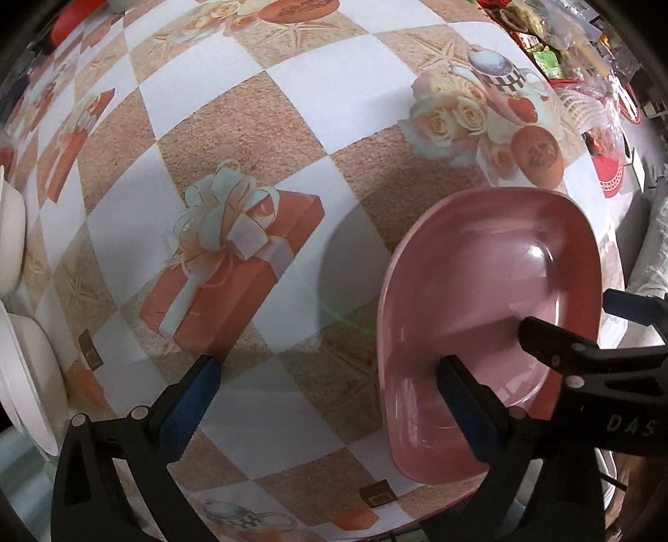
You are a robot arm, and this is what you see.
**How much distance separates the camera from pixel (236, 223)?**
About 8.1 cm.

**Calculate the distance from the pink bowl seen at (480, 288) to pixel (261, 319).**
About 8.2 cm.

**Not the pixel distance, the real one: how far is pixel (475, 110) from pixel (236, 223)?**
About 10.5 cm.

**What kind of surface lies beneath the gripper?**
A table with a patterned, checkered tablecloth.

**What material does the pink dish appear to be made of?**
The pink dish appears to be made of glossy plastic or glazed ceramic.

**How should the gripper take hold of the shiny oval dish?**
It should grasp the dish gently by its rim and keep it steady, as the glossy surface may be slippery.

